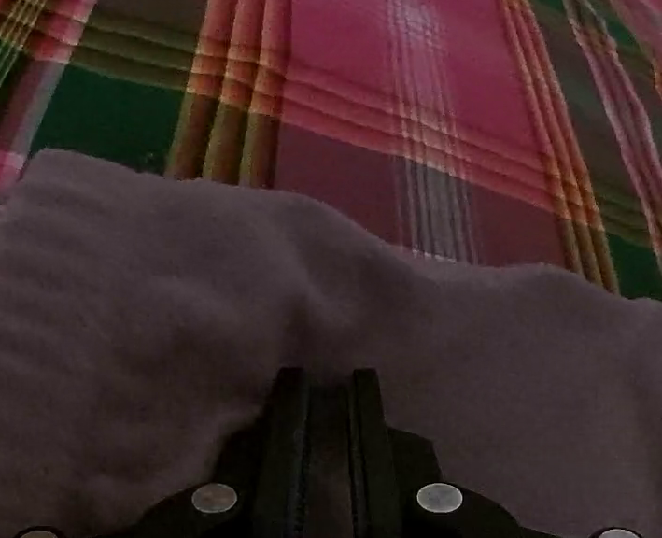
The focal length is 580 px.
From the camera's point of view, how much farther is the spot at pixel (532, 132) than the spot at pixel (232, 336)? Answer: Approximately 11.8 centimeters
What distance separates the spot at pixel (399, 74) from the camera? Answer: Approximately 19.7 centimeters
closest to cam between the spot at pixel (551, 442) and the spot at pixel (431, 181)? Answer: The spot at pixel (551, 442)
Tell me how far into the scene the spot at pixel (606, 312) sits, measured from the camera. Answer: Approximately 14.9 centimeters
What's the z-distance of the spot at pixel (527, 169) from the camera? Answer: Approximately 20.5 centimeters
